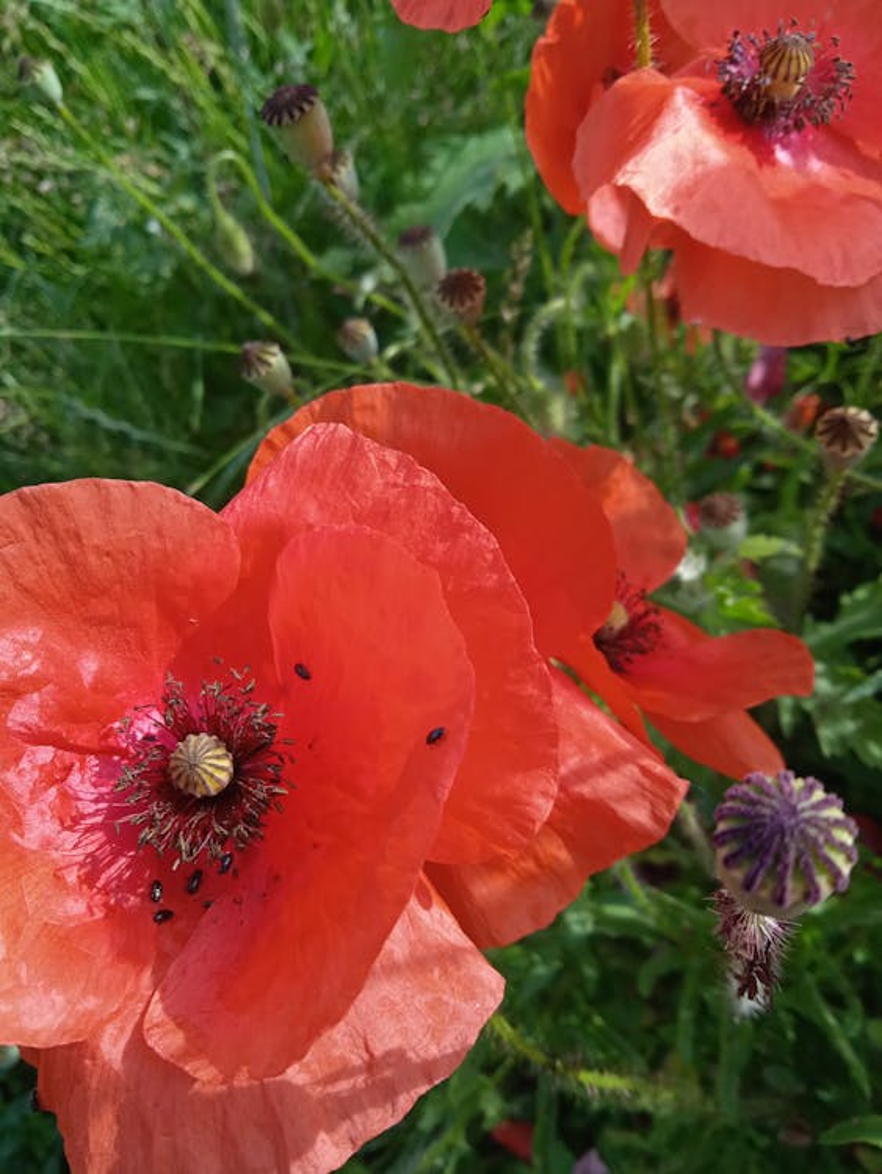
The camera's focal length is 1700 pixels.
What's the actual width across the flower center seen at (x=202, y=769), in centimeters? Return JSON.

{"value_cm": 1.6}

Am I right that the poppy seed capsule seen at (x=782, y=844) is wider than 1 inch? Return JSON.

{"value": false}

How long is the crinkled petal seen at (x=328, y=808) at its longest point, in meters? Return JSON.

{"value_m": 0.052}

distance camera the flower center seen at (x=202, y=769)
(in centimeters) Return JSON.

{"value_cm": 16.5}

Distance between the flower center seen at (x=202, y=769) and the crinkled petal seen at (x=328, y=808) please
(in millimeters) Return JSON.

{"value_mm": 13}

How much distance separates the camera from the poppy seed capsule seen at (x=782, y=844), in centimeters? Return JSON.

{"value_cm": 15.6}

